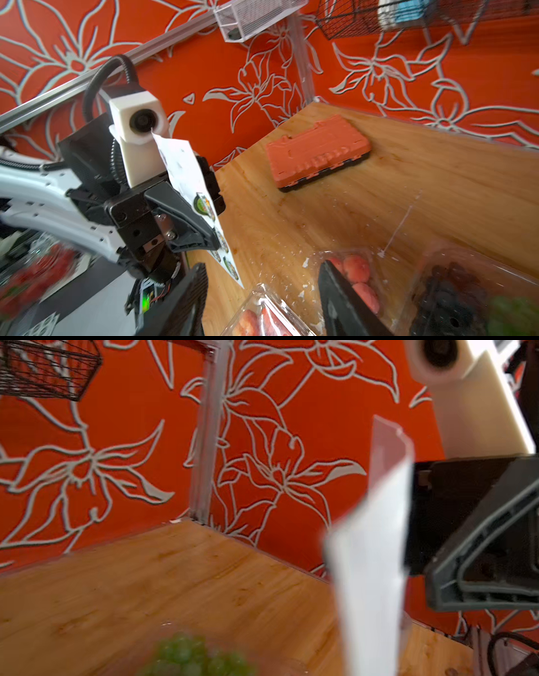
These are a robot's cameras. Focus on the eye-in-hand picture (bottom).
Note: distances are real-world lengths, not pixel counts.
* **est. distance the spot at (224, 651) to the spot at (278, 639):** 6.1 in
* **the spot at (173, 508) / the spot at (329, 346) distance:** 20.1 in
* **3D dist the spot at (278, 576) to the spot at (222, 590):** 4.8 in
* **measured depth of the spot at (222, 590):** 25.0 in
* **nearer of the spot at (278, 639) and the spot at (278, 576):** the spot at (278, 639)
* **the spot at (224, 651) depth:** 15.6 in
